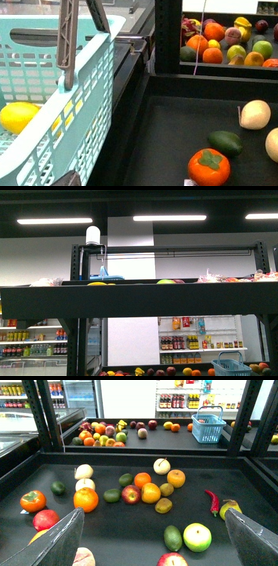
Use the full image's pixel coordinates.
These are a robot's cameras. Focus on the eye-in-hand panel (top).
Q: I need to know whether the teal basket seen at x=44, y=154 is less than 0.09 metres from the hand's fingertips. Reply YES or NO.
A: NO
